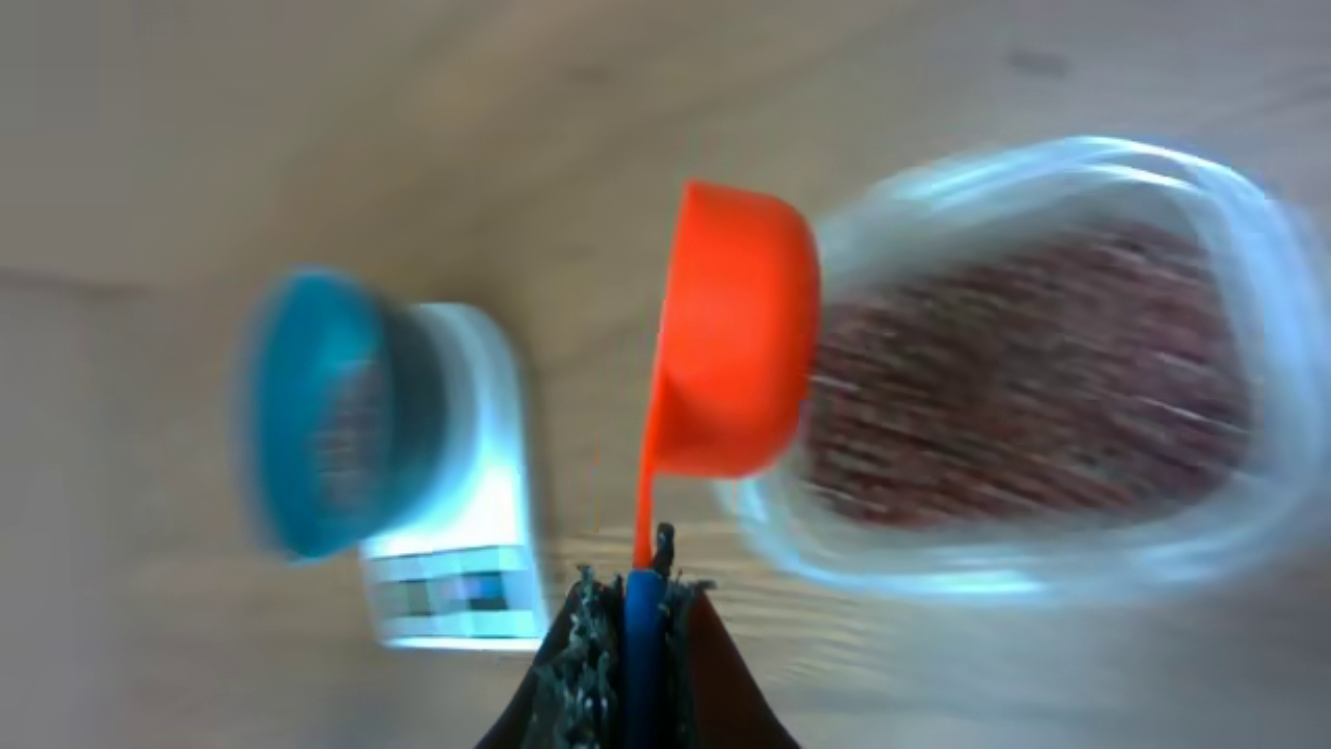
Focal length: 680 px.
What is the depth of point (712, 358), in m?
0.121
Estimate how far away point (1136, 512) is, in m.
0.204
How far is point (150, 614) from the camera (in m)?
0.834
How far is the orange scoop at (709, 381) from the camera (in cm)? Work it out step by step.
Actual span ≈ 2.9 cm
Endpoints: (653, 372), (801, 396)
Apparent span = √((801 − 653)² + (396 − 372)²) = 150 px
Distance = focal length × actual span / apparent span = 680 × 2.9 / 150 = 13.1 cm
